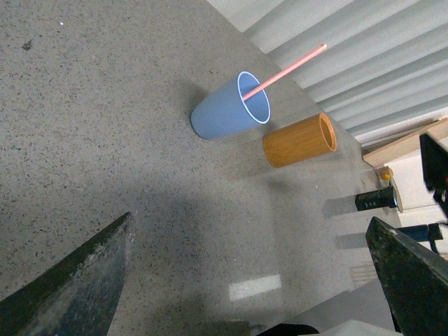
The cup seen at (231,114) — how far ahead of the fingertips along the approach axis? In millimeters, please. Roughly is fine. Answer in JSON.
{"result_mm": 283}

